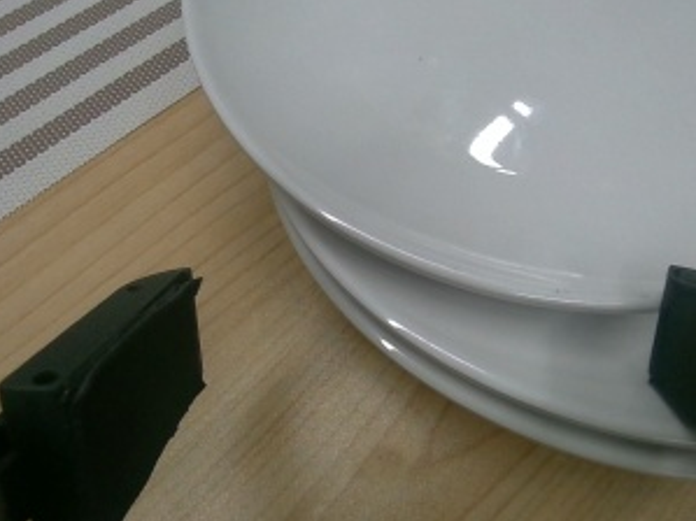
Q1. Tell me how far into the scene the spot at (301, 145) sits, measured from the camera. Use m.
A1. 0.106

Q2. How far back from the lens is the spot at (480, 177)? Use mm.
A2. 112

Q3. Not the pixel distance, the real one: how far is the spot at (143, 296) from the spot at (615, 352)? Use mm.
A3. 80

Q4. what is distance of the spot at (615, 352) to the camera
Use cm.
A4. 8.5

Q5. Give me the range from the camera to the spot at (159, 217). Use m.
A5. 0.149

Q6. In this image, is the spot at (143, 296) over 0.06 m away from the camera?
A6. Yes

